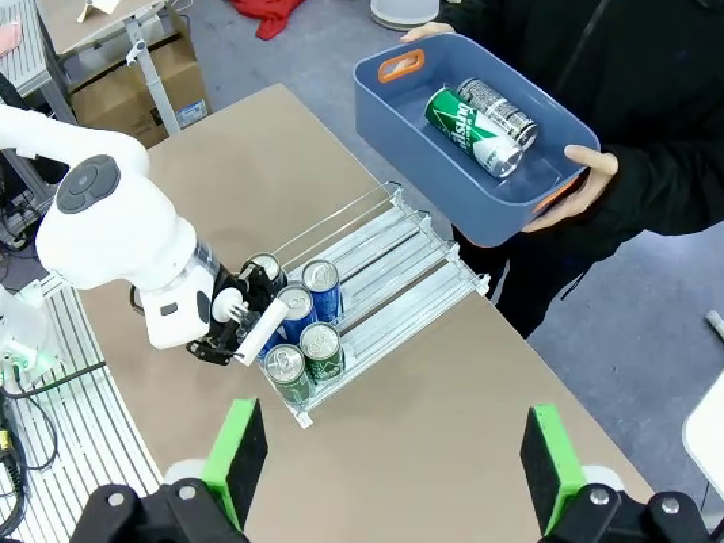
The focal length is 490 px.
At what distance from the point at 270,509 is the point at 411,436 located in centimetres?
23.6

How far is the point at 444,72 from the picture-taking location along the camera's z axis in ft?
2.180

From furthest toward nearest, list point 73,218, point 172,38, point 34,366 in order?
point 172,38
point 34,366
point 73,218

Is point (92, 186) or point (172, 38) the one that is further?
point (172, 38)

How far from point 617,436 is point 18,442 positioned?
1834 millimetres

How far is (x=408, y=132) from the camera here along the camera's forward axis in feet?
1.765

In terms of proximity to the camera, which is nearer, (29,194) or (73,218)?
(73,218)

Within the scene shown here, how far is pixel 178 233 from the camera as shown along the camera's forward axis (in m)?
0.456

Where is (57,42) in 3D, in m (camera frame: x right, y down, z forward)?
(-1.059, -0.792, 1.325)

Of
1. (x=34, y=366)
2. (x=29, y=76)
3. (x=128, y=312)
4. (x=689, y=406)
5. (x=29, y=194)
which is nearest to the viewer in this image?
(x=128, y=312)

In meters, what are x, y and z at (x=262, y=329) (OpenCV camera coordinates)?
(-0.102, 0.059, 0.491)

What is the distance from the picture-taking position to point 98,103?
1.777 metres

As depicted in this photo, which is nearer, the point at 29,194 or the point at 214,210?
the point at 214,210

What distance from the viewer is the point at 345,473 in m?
0.669

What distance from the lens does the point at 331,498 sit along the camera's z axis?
65.1cm

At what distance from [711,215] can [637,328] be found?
4.466 ft

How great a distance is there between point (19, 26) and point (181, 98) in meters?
0.841

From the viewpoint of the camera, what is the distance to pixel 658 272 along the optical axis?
6.048 ft

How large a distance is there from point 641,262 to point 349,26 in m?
1.993

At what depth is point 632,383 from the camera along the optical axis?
163.4 centimetres

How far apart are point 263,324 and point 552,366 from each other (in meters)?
1.462

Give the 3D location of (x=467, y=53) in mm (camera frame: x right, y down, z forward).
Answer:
(143, -303, 619)

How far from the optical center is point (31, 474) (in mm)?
770
